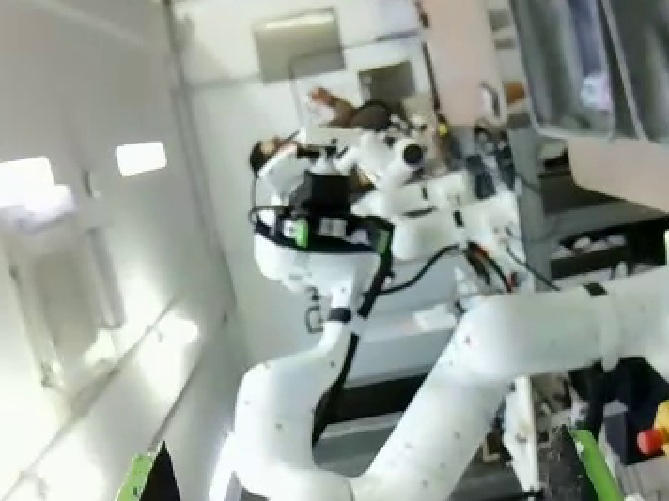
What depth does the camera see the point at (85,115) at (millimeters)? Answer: 3580mm.
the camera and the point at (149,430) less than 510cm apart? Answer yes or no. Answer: Yes.
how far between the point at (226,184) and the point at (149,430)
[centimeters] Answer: 264.9cm.
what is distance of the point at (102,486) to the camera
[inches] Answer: 112.0in.
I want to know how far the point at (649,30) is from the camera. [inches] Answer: 22.6in.
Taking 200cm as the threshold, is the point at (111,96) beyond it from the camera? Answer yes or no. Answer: Yes.
